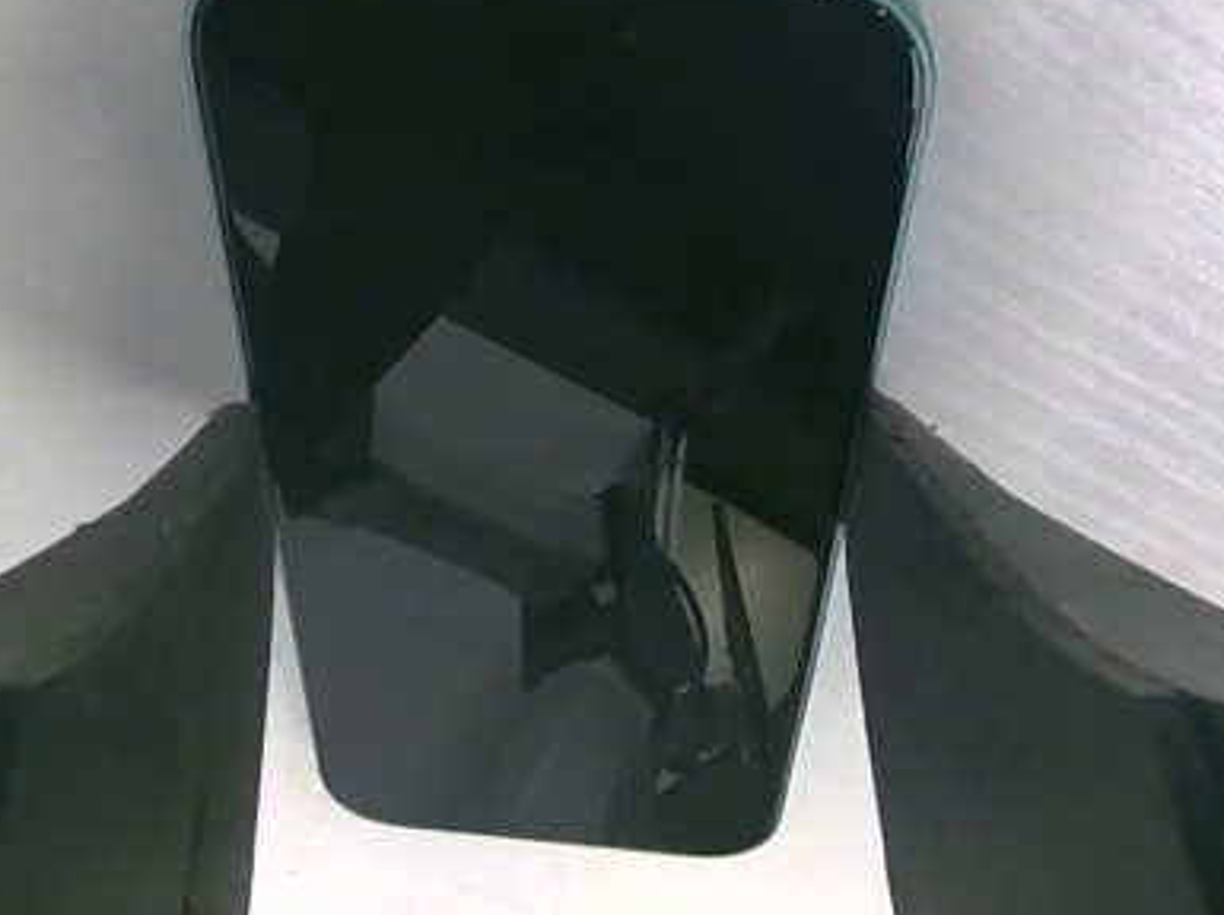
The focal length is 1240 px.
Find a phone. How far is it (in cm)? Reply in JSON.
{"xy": [567, 189], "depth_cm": 12.4}
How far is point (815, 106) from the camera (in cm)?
11.6
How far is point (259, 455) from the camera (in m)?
0.123
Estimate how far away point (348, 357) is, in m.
0.139
